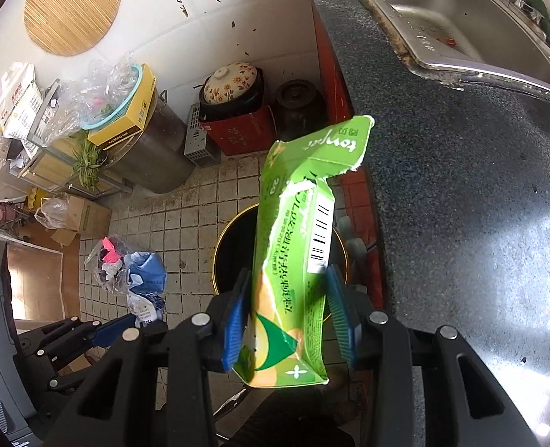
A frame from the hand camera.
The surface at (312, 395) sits 655 mm from the camera.
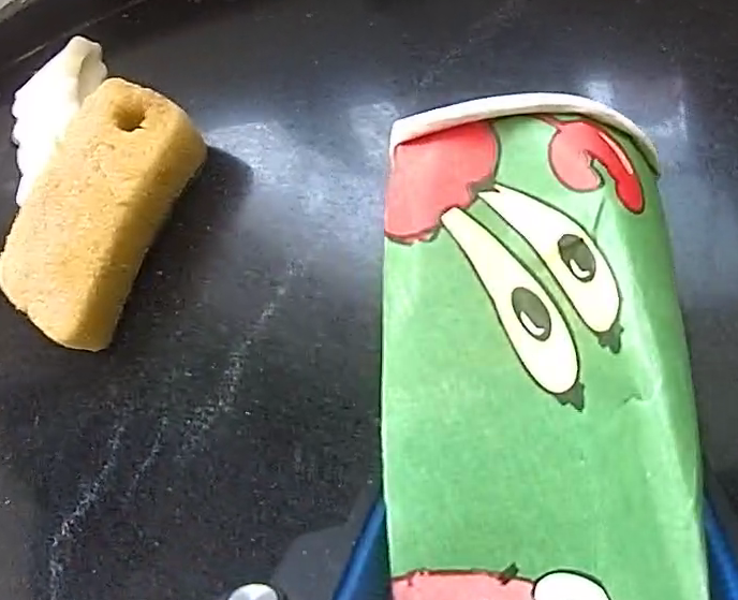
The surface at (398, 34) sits 241 mm from the camera.
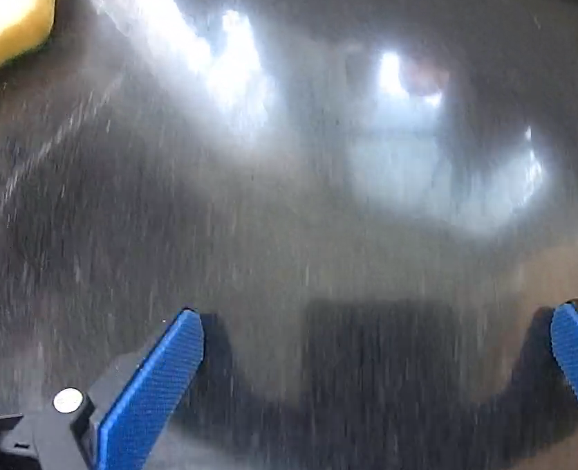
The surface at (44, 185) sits 165 mm from the camera.
